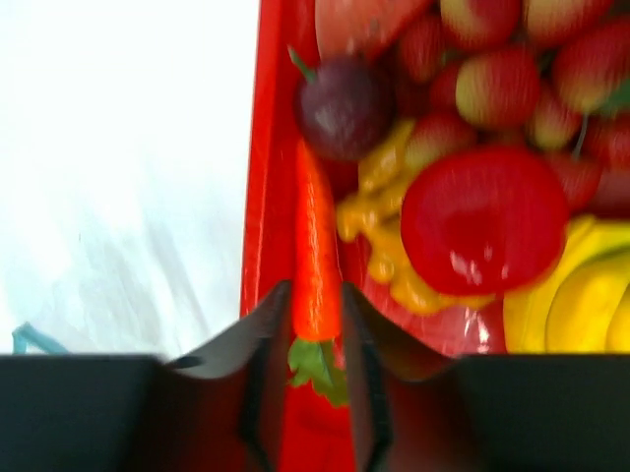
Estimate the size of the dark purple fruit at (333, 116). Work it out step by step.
True size ~ 5.2 cm
Opposite edges: (308, 142), (378, 72)
Size in the image = sqrt((378 - 308)**2 + (142 - 72)**2) = 99 px
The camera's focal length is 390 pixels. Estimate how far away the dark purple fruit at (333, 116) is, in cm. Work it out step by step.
Depth = focal length * true size / size in the image = 390 * 5.2 / 99 = 20.5 cm
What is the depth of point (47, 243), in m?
0.401
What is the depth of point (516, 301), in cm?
21.4
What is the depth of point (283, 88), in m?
0.212
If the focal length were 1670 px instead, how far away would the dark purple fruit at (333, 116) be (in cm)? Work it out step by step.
Depth = focal length * true size / size in the image = 1670 * 5.2 / 99 = 87.7 cm
